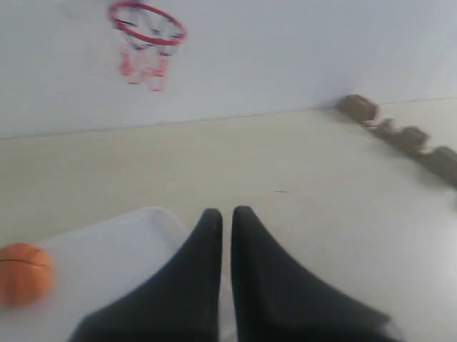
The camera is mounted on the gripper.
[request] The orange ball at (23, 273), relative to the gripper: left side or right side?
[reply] left
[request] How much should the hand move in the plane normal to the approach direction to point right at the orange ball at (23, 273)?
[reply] left: 19.8 centimeters, then down: 15.6 centimeters
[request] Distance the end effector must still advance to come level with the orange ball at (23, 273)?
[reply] about 18.0 centimeters
